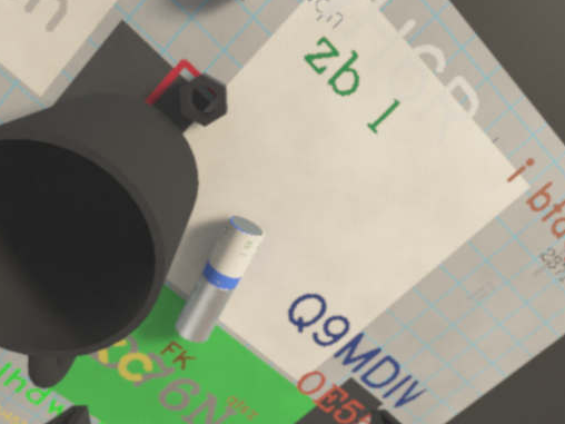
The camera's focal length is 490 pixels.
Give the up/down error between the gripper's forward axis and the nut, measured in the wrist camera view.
Up: 4.7 cm

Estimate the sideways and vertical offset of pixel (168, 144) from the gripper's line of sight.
Left: 3.4 cm, up: 3.8 cm

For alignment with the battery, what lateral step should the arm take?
Left: 1.9 cm

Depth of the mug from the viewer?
23.5 cm

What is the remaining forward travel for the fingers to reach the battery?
11.6 cm

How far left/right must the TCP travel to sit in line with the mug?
Left: 9.5 cm

